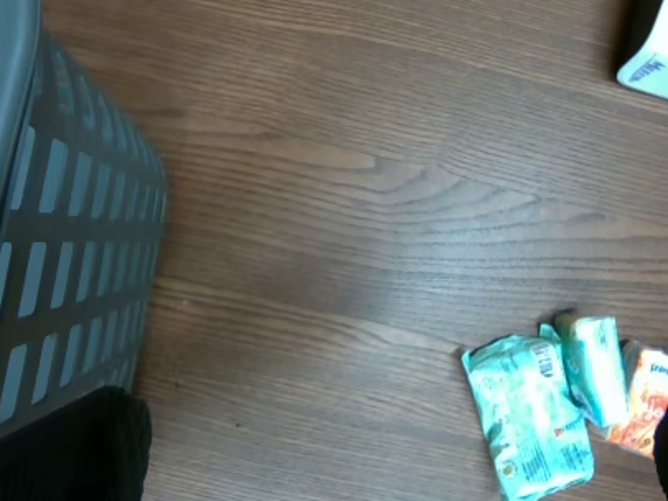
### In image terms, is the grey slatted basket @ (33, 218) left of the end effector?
Yes

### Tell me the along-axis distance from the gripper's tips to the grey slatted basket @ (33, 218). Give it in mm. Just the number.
91

